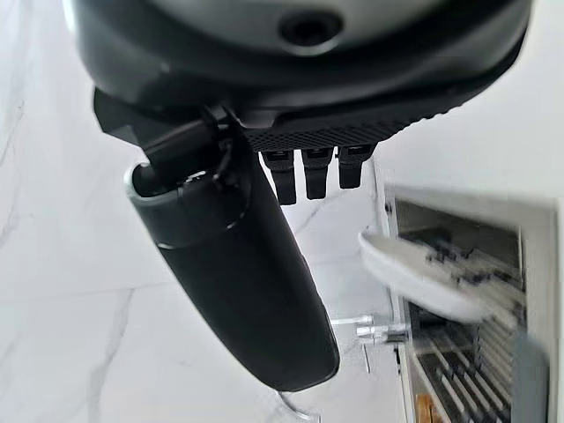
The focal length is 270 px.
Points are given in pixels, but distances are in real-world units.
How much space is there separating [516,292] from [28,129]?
0.935 m

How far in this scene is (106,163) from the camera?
0.620m

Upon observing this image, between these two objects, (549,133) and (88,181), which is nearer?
(549,133)

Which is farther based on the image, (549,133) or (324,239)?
(324,239)

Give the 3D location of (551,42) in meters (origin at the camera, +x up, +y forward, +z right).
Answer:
(0.084, 0.122, 0.129)

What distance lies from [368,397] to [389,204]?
1.721ft

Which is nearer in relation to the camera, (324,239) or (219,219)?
(219,219)

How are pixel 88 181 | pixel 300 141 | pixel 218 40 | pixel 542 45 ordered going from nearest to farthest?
1. pixel 218 40
2. pixel 300 141
3. pixel 542 45
4. pixel 88 181

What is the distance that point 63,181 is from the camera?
2.084 ft

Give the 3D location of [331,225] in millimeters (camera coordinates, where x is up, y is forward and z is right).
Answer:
(-14, 627, 120)

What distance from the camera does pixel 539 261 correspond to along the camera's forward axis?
0.449 feet

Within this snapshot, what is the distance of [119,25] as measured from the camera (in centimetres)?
4.3

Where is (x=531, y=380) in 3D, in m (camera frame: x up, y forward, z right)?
(-0.098, 0.157, 0.151)

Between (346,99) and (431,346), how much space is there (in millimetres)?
553

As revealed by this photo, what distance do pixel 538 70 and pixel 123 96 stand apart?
185 millimetres

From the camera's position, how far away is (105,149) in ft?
2.021

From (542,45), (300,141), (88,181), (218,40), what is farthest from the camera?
(88,181)

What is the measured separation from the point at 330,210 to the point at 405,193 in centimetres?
26.1

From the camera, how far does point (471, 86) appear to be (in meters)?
0.054

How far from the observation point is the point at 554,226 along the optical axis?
0.409 ft

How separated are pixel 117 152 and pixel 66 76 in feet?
0.683

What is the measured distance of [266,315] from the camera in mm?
72

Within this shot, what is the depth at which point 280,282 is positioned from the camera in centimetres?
7.1
